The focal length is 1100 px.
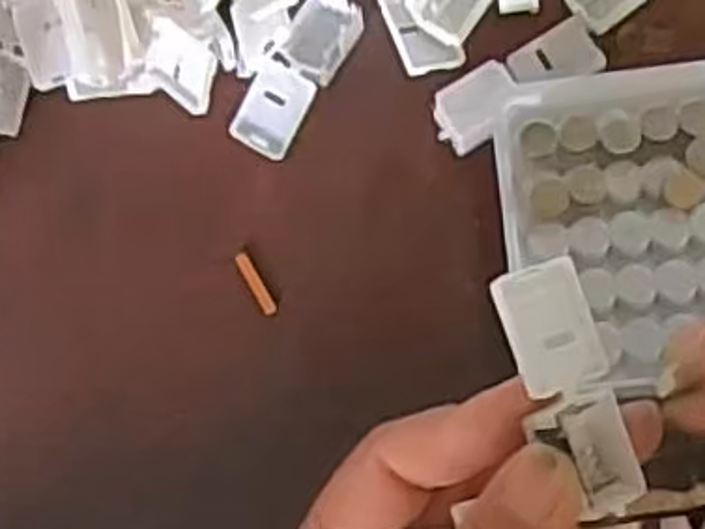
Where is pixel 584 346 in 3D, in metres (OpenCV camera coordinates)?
(0.050, 0.018, 0.237)

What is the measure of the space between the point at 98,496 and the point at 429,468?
14.3 cm

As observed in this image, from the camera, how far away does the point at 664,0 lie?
36.2cm

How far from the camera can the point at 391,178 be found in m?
0.361

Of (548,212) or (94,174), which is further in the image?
(94,174)

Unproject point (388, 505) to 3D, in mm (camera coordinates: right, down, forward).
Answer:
(8, 57, 255)

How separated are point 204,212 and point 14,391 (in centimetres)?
8.5

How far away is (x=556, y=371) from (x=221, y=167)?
16.8 cm

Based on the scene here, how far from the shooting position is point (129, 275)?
36.2 cm

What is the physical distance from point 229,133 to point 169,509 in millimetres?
123

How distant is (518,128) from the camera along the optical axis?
33.6cm

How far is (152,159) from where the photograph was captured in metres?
0.370

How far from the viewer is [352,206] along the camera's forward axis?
1.186 ft

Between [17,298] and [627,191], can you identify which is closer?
[627,191]

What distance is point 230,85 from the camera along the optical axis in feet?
1.219

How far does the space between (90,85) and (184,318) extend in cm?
7.7

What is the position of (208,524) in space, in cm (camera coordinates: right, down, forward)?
(-4.5, 8.1, 33.7)

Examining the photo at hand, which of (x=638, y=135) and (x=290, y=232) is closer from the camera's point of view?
(x=638, y=135)

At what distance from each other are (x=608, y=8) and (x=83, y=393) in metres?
0.209

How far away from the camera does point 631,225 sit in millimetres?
325

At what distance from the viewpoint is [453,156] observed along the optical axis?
0.358 m
